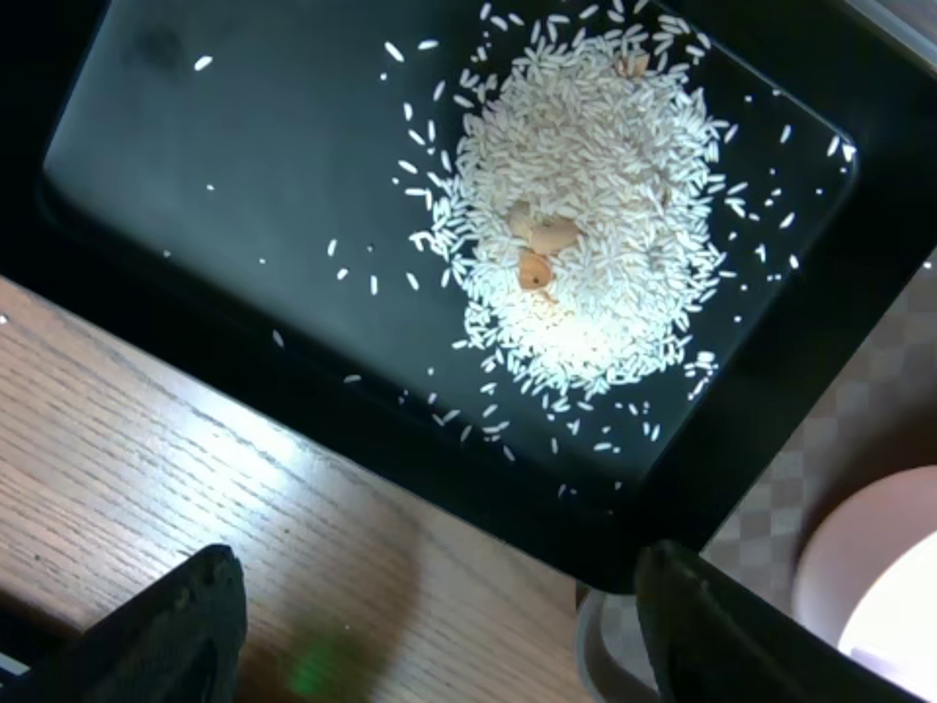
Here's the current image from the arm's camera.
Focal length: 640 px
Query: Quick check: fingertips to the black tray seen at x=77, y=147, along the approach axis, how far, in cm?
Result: About 15.1cm, forward only.
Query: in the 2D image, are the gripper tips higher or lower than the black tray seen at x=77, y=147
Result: In the 2D image, the gripper tips appear lower than the black tray seen at x=77, y=147.
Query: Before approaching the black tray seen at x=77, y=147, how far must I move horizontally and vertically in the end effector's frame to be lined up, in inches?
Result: You'd move 4.8in to the left and 1.6in up.
